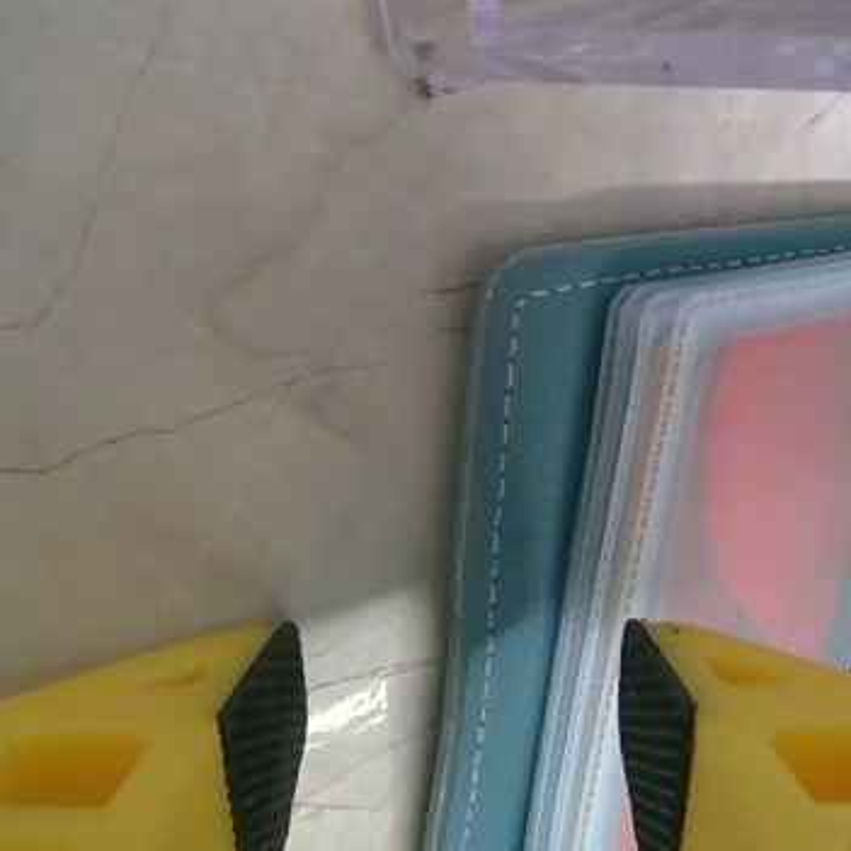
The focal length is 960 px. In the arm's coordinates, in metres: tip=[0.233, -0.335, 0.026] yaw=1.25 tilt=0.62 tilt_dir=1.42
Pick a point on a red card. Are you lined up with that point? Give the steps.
Red card: pixel (806, 481)
Where the gripper would land if lowered vertically: (411, 624)
Error right in the picture ≈ 0.047 m
Error up in the picture ≈ 0.007 m
Picture right, in the arm's axes = (cos(yaw), sin(yaw)) = (cos(1.25), sin(1.25)) = (0.315, 0.949)
Picture up, in the arm's axes = (-sin(yaw), cos(yaw)) = (-0.949, 0.315)
Move = error right × picture right + error up × picture up = 0.047 × (0.315, 0.949) + 0.007 × (-0.949, 0.315) = (0.008, 0.047) m
Goal = tip + move = (0.233, -0.335) + (0.008, 0.047) = (0.241, -0.288) m
Distance to move = √(0.008² + 0.047²) = 0.048 m
Lined up (within 0.02 m)? 0.048 ≥ 0.02, so no
